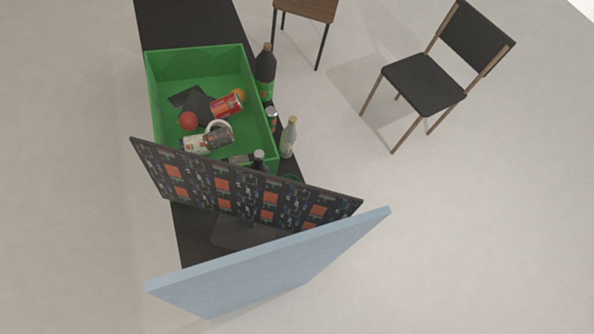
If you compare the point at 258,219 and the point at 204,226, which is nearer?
the point at 258,219

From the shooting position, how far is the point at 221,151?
4.079 feet

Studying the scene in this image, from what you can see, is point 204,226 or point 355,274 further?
point 355,274

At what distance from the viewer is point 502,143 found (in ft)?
7.893

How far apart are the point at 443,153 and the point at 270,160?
1684 millimetres

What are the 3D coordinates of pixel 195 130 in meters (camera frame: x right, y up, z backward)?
(-0.427, 0.154, -1.273)

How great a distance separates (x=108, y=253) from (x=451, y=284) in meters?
1.917

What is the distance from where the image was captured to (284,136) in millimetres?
1159

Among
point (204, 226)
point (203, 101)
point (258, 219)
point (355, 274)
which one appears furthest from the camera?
point (355, 274)

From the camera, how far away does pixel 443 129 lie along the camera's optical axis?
93.65 inches

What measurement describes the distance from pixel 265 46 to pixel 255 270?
810mm

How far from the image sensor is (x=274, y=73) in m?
1.243

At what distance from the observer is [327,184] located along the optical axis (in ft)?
6.487

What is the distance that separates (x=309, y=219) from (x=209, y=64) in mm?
895

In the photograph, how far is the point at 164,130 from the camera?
1.248 metres

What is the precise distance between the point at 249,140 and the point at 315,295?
930 mm

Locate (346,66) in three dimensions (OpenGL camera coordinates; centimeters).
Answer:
(41.7, 84.7, -255.7)

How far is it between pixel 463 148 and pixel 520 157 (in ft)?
1.585

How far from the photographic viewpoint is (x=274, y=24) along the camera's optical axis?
7.196 ft

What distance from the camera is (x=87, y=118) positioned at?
6.357 feet

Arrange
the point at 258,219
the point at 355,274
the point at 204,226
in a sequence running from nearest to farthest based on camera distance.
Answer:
the point at 258,219
the point at 204,226
the point at 355,274

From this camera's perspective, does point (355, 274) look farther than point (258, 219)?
Yes

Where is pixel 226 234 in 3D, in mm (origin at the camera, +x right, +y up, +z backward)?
(-251, -239, -1076)
